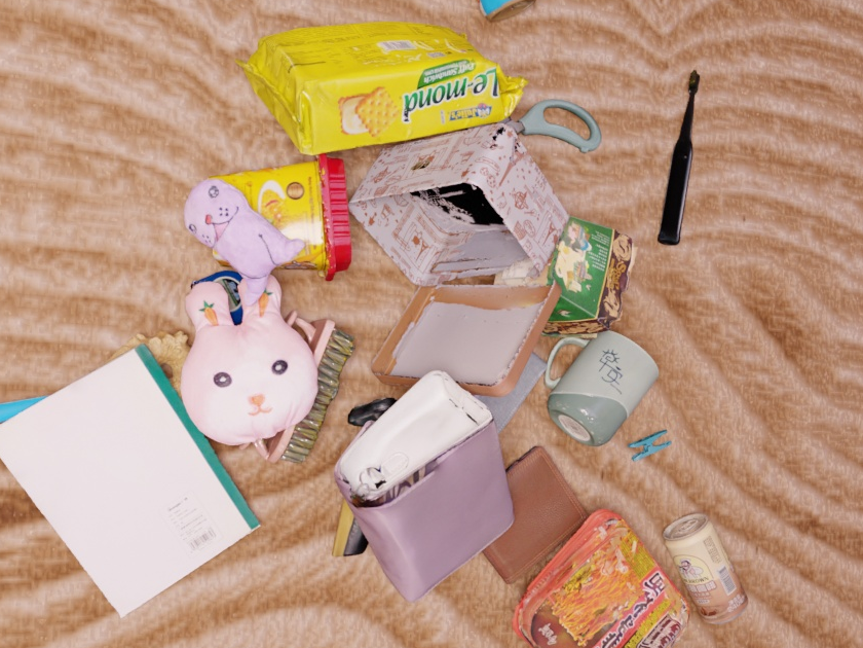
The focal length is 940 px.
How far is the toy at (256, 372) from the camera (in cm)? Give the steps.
Edges: (270, 277), (269, 439)
Physical span ≈ 14.8 cm
Span in pixels = √((270 − 269)² + (439 − 277)²) = 162 px
Distance from the camera = focal length × physical span / span in pixels = 940 × 14.8 / 162 = 85.9 cm
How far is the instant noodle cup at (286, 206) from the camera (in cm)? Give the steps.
Edges: (210, 177), (346, 177)
Physical span ≈ 12.8 cm
Span in pixels = 346 − 210 = 136 px
Distance from the camera = focal length × physical span / span in pixels = 940 × 12.8 / 136 = 88.5 cm
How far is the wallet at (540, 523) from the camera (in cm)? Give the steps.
Edges: (482, 554), (567, 482)
Physical span ≈ 11.9 cm
Span in pixels = √((567 − 482)² + (554 − 482)²) = 111 px
Distance from the camera = focal length × physical span / span in pixels = 940 × 11.9 / 111 = 100.8 cm
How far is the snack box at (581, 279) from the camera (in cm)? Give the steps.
Edges: (633, 242), (544, 333)
Physical span ≈ 13.2 cm
Span in pixels = √((633 − 544)² + (333 − 242)²) = 127 px
Distance from the camera = focal length × physical span / span in pixels = 940 × 13.2 / 127 = 97.7 cm
